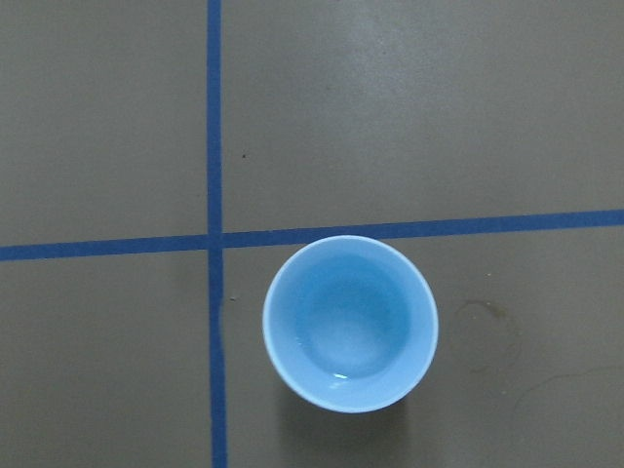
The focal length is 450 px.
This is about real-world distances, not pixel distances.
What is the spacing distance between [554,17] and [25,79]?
37.8 centimetres

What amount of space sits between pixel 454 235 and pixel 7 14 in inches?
14.61

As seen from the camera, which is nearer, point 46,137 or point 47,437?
point 47,437

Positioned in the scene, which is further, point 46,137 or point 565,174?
point 46,137

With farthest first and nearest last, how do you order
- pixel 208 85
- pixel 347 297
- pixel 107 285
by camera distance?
pixel 208 85 > pixel 107 285 > pixel 347 297

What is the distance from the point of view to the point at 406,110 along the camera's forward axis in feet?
0.987

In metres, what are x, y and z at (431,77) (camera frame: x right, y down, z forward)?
(0.081, -0.105, 0.304)

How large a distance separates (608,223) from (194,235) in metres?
0.262

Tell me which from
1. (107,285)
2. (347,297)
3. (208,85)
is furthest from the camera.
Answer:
(208,85)

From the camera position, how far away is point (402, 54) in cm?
30.9

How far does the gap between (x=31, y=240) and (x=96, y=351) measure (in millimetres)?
90

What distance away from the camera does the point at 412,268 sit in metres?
0.229

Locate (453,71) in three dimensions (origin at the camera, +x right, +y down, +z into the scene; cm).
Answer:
(9.6, -10.8, 30.3)

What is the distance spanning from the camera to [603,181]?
0.924 ft

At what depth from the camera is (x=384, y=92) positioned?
0.305 m

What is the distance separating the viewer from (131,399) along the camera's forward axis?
11.06 inches

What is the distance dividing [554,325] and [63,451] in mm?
310

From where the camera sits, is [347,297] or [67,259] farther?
[67,259]

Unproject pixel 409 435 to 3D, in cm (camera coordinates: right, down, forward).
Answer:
(5.7, 11.9, 26.4)

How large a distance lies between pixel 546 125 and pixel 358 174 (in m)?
0.126

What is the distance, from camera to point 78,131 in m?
0.318

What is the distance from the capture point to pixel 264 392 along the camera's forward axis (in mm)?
276

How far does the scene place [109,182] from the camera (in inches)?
12.16
